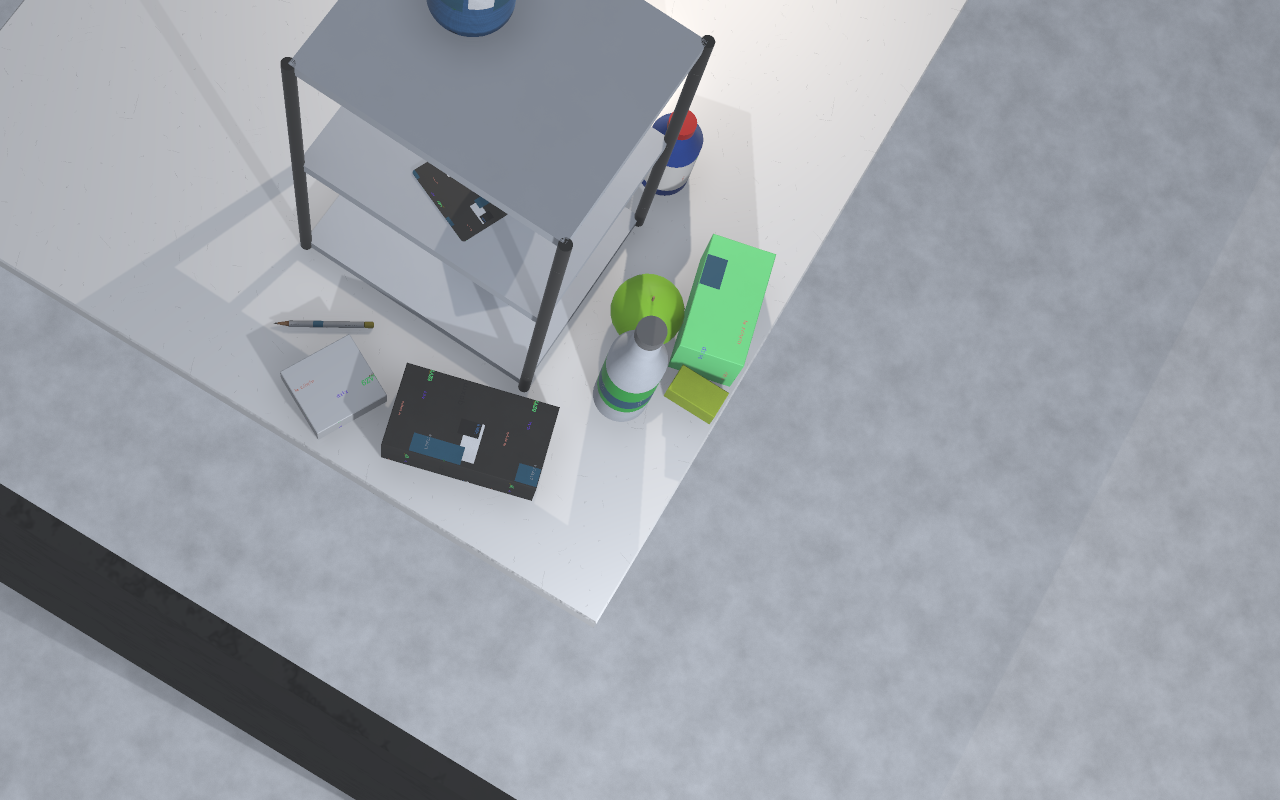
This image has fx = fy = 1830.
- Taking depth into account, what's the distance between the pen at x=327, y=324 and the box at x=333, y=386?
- 0.08 meters
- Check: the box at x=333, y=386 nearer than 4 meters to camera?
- yes
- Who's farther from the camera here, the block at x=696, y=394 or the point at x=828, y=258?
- the point at x=828, y=258
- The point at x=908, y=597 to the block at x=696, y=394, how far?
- 0.92 meters
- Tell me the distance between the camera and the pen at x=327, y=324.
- 1.93 meters
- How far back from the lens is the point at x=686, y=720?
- 2.64 meters
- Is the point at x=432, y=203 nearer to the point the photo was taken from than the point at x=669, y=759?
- yes
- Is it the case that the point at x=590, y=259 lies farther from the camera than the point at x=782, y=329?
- no
